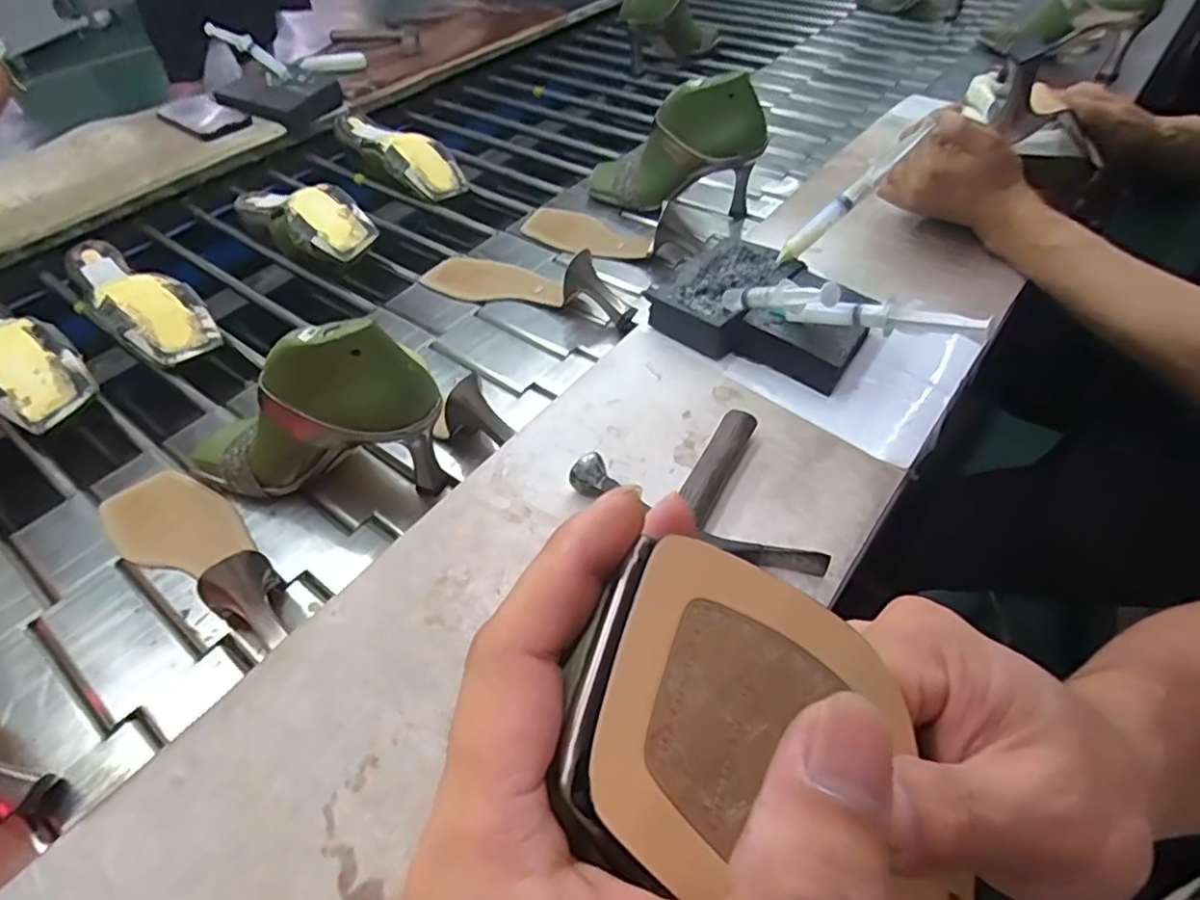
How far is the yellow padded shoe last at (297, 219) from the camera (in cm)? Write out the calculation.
Edge pixels: (234, 208), (378, 232)
Actual size ≈ 17.5 cm
Size in pixels = √((378 - 234)² + (232 - 208)²) = 146 px
Focal length ≈ 660 px
Distance from the camera = focal length × actual size / size in pixels = 660 × 17.5 / 146 = 79.1 cm
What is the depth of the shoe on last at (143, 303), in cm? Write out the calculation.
Edge pixels: (71, 247), (207, 353)
Actual size ≈ 18.1 cm
Size in pixels = √((207 - 71)² + (353 - 247)²) = 172 px
Distance from the camera = focal length × actual size / size in pixels = 660 × 18.1 / 172 = 69.5 cm
